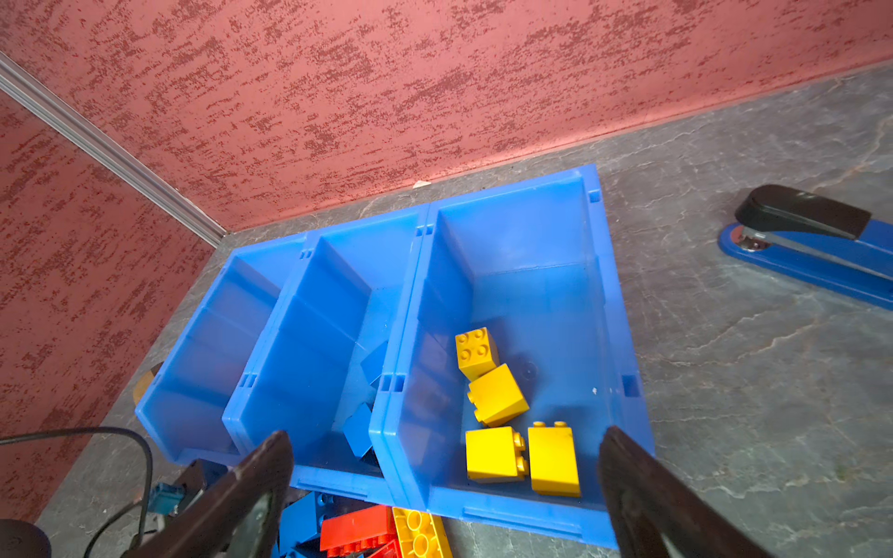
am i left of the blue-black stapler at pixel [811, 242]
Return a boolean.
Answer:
true
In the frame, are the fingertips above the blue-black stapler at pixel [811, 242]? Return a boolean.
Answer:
false
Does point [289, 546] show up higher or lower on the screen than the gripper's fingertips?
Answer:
lower
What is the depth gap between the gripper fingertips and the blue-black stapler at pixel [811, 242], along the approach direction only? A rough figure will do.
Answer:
160 millimeters
